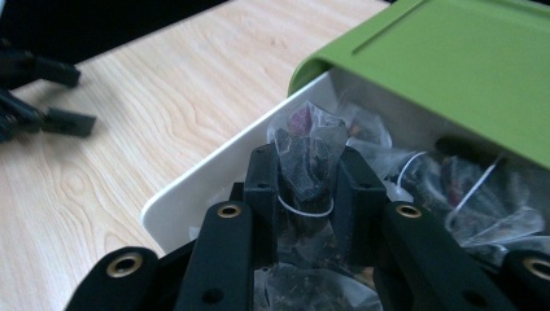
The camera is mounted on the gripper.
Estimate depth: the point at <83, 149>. About 10.7 in.
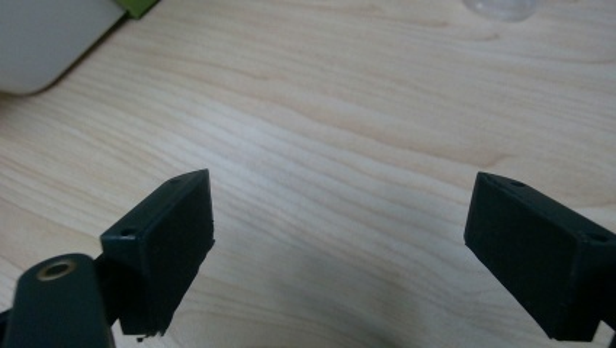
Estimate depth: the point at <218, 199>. About 5.7 in.
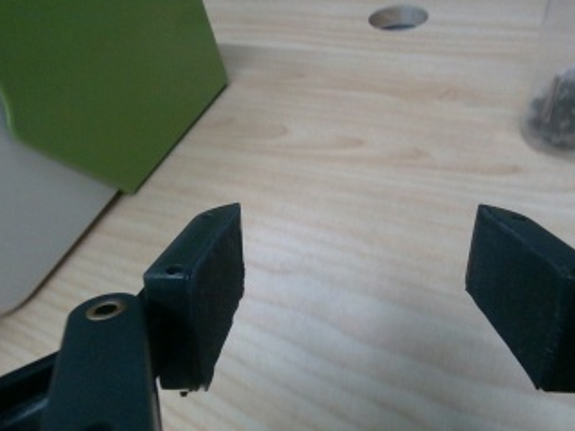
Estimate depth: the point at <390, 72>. About 10.6 in.
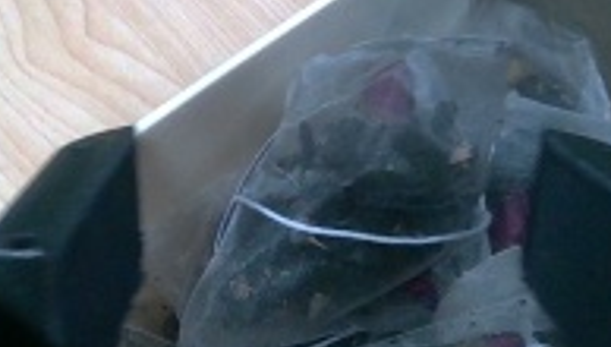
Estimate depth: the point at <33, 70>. About 10.0 in.
